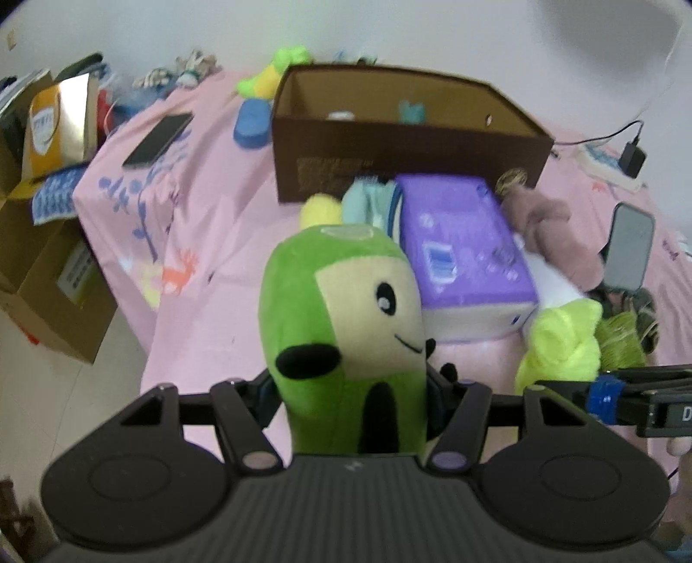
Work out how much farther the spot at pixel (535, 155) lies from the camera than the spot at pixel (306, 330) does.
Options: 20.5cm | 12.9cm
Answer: 20.5cm
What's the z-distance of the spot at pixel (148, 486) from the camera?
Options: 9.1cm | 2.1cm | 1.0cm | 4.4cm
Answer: 4.4cm
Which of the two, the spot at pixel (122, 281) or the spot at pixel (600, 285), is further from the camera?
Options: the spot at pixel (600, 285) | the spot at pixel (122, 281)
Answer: the spot at pixel (122, 281)
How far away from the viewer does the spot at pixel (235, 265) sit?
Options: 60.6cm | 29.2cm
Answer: 29.2cm
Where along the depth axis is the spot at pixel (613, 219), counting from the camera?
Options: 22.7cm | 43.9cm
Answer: 22.7cm
